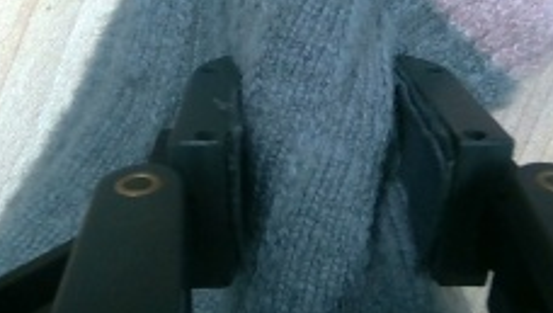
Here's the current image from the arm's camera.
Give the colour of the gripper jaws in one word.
Black

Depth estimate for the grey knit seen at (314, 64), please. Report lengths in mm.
roughly 91 millimeters

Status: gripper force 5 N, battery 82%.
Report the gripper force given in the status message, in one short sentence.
The gripper force is 5 N.

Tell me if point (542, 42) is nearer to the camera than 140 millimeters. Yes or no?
yes

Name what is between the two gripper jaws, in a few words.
A piece of knitted fabric

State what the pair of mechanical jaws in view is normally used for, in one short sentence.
They are used to grip and hold objects.

